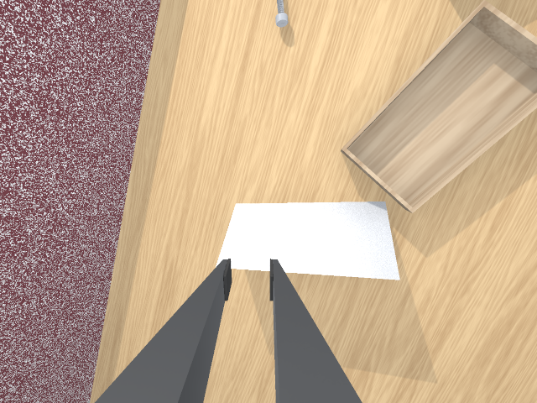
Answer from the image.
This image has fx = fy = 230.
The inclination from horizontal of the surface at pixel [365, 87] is 0 deg.
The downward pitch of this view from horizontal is 73 deg.
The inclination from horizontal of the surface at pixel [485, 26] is 90 deg.
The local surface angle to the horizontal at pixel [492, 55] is 0 deg.
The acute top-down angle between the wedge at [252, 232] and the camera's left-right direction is 3 deg.
